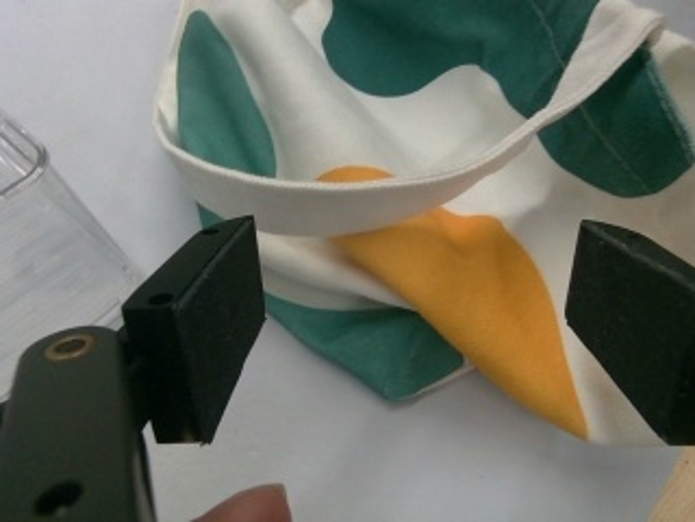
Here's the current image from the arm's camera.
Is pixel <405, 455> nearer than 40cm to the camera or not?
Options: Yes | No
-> Yes
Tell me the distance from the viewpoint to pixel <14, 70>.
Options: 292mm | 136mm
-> 292mm
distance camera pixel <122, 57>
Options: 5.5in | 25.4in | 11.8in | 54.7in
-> 11.8in
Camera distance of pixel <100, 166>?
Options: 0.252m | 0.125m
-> 0.252m
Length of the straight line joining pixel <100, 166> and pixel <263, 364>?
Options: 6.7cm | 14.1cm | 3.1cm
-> 14.1cm
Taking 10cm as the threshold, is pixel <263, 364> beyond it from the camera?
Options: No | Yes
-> Yes
